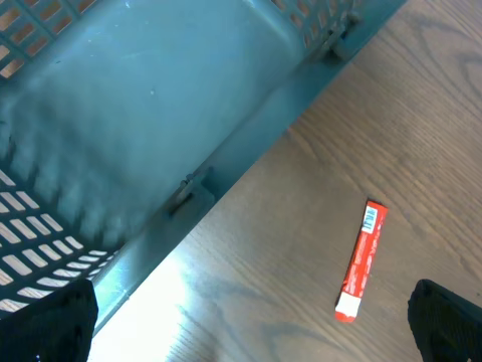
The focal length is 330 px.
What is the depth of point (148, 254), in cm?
14.0
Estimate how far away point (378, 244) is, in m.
0.43
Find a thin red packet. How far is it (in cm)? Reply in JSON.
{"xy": [354, 282], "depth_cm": 42.5}
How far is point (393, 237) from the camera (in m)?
0.44
